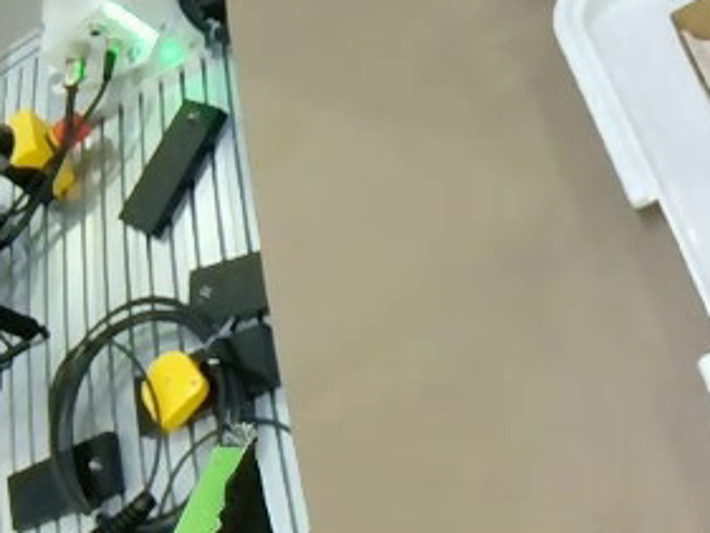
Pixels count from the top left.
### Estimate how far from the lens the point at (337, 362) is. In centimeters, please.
Estimated at 59.1 cm.

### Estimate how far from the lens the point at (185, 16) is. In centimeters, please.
Estimated at 99.1 cm.

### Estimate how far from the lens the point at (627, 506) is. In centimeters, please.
Estimated at 46.5 cm.

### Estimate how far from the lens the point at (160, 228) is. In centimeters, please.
Estimated at 93.2 cm.

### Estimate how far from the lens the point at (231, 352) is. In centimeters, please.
Estimated at 81.2 cm.

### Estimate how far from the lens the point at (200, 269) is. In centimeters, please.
Estimated at 86.9 cm.

